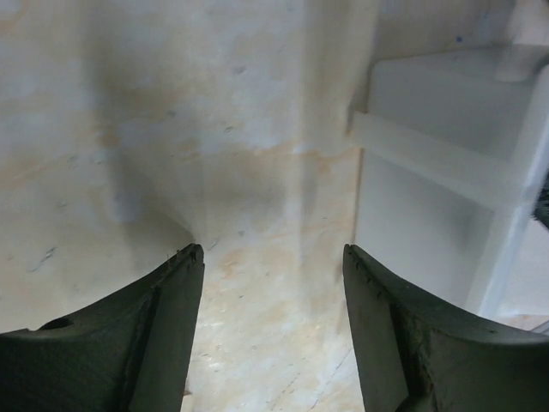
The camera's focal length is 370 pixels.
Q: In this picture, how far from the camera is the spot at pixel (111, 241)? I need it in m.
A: 0.135 metres
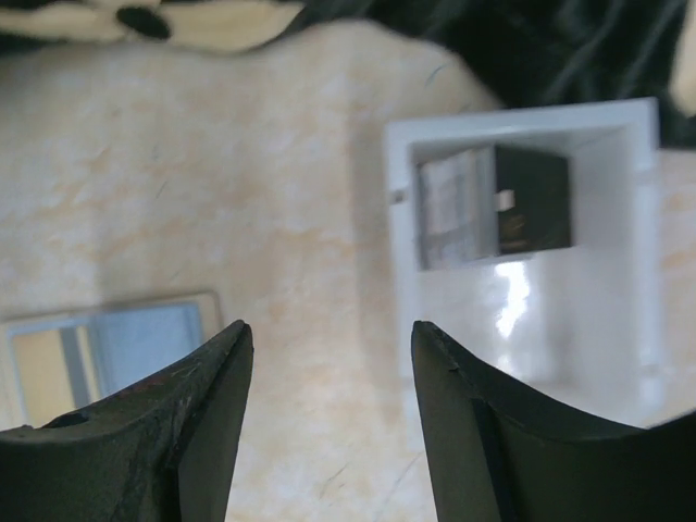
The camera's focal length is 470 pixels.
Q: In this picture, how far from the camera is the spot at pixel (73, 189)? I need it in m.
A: 0.313 metres
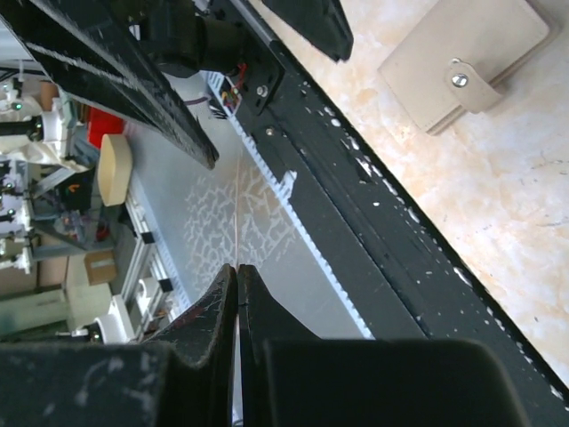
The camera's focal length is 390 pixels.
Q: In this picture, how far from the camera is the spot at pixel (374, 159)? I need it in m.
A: 0.378 metres
